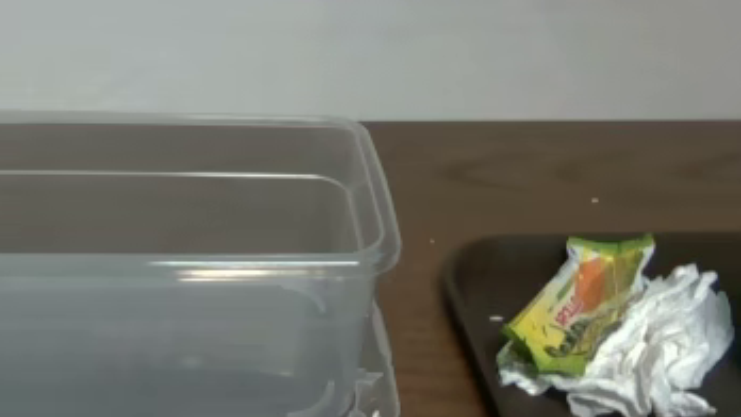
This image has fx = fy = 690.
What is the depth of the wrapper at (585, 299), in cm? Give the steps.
True size ≈ 3.8 cm
Endpoints: (552, 276), (615, 320)
Size in pixels = √((615 − 552)² + (320 − 276)²) = 77 px
Depth = focal length × true size ÷ size in pixels = 690 × 3.8 ÷ 77 = 34.1 cm
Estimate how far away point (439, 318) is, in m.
0.381
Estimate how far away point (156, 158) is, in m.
0.371
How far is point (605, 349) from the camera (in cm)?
32.6
